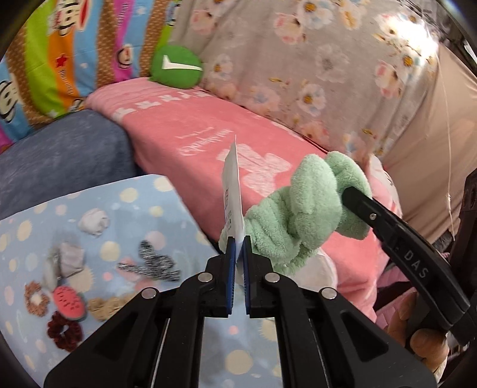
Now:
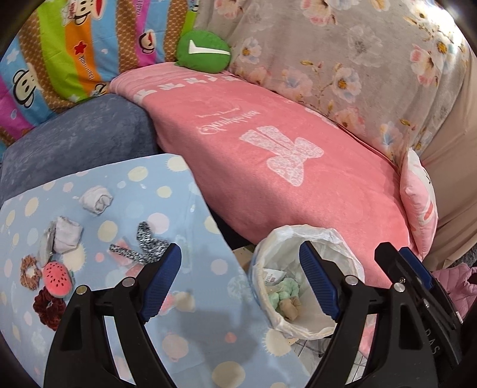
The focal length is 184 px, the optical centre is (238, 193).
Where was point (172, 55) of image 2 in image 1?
[147, 70]
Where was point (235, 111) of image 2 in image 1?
[209, 130]
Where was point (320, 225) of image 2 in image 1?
hidden
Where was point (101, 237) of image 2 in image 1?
[105, 257]
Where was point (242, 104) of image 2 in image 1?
[216, 123]
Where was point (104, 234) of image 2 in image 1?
[107, 254]
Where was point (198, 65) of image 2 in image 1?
[171, 81]
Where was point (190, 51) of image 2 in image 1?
[164, 67]
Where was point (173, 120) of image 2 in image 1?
[154, 141]
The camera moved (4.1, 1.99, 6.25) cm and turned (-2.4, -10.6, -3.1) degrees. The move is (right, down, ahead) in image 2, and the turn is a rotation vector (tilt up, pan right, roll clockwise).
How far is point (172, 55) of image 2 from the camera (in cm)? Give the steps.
Match in image 1: (147, 70)
Lens distortion: too large to triangulate
Depth ≈ 84.4 cm
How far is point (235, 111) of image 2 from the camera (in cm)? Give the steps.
Match in image 1: (209, 130)
Lens distortion: too large to triangulate
Depth ≈ 62.5 cm
